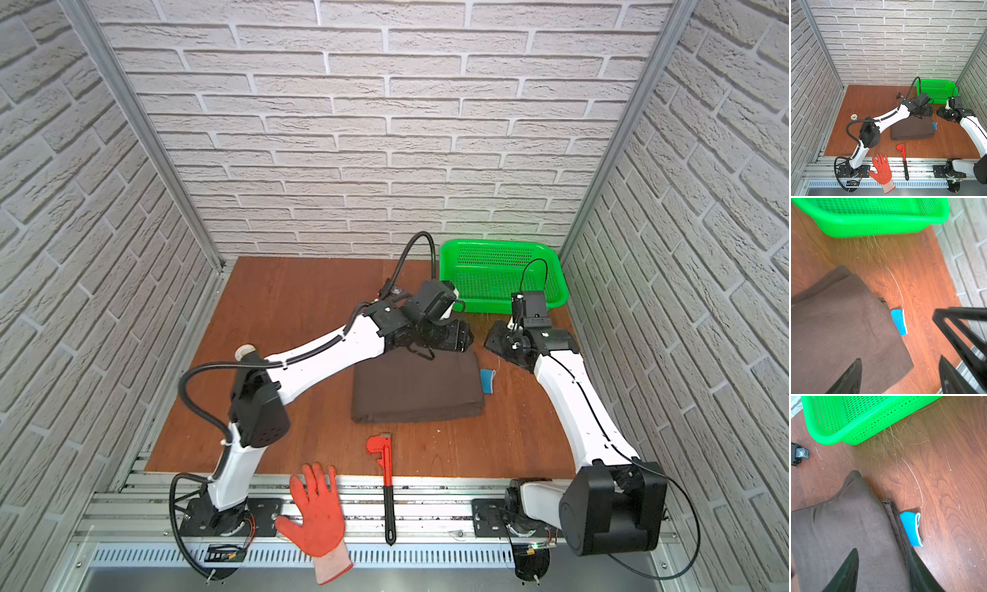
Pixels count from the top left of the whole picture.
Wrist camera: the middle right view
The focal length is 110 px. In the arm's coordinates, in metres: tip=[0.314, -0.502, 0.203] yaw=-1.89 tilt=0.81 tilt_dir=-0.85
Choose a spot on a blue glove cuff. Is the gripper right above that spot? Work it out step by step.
Blue glove cuff: at (899, 321)
Going straight down, the gripper lands at: (865, 341)
Gap right in the picture ≈ 0.091 m
Gap up in the picture ≈ 0.037 m
Picture right, in the arm's axes = (cos(yaw), sin(yaw)) = (cos(-1.89), sin(-1.89)) = (-0.314, -0.949)
Picture up, in the arm's axes = (-sin(yaw), cos(yaw)) = (0.949, -0.314)
Move = gap right · picture right + gap up · picture up = 0.091 · (-0.314, -0.949) + 0.037 · (0.949, -0.314) = (0.007, -0.098) m
New position = tip + move = (0.314, -0.502) + (0.007, -0.098) = (0.321, -0.600) m
Length of the move = √(0.007² + (-0.098)²) = 0.098 m
Lined up (within 0.02 m)? 0.098 ≥ 0.02, so no
